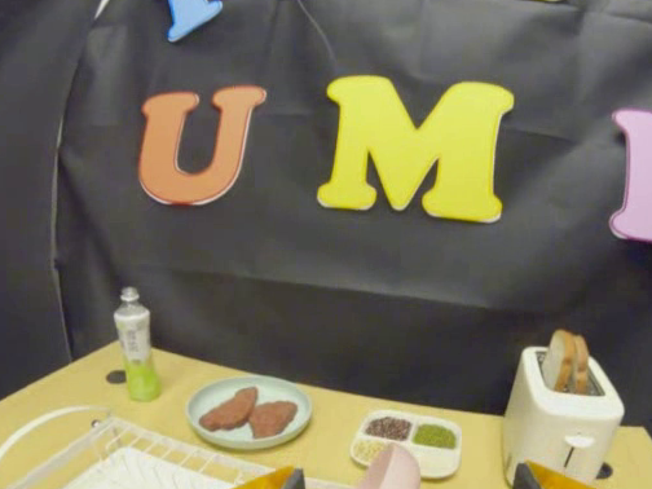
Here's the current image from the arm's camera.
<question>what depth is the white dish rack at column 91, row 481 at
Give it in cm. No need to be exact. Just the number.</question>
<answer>39</answer>
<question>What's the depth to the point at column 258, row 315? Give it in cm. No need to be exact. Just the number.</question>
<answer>84</answer>
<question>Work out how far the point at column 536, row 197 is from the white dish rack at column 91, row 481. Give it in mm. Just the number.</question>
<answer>878</answer>
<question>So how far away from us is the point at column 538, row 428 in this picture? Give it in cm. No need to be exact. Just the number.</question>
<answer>39</answer>
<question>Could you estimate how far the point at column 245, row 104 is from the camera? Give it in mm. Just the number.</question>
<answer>818</answer>
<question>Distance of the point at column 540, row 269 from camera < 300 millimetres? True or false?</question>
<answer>false</answer>
